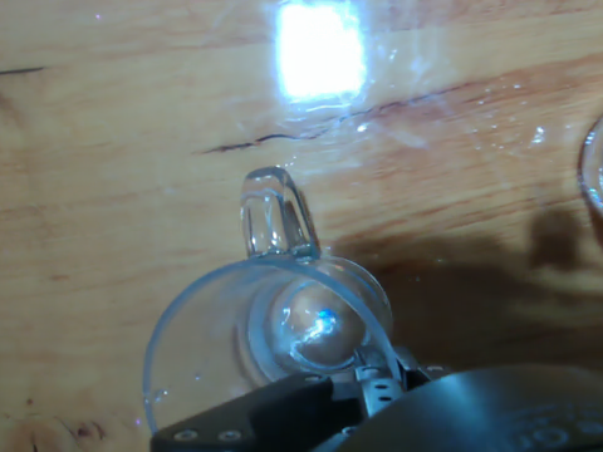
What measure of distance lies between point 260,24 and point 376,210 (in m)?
0.13

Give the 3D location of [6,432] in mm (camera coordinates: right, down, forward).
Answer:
(-194, 136, 371)

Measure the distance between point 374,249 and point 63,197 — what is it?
0.633ft

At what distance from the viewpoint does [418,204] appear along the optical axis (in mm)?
334

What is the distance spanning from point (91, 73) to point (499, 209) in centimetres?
25.2

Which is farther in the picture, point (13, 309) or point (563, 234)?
point (13, 309)

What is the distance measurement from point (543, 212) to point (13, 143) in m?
0.32

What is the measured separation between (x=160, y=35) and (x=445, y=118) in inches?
6.75

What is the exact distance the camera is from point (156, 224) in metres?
0.35

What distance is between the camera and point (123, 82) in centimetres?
33.5

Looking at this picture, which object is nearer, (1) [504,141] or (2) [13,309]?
(1) [504,141]

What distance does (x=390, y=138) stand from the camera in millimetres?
330

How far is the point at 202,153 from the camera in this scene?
0.34 meters

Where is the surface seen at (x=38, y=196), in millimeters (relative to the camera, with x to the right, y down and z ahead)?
(-162, -18, 348)

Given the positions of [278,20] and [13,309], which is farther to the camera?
[13,309]

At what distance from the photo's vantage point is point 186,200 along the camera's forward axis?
1.124 ft

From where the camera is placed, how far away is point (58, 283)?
13.98 inches

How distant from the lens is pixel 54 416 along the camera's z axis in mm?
367

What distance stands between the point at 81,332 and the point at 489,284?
254mm

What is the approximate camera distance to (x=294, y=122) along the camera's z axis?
33.2 cm

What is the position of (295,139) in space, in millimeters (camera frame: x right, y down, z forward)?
(-3, -51, 334)
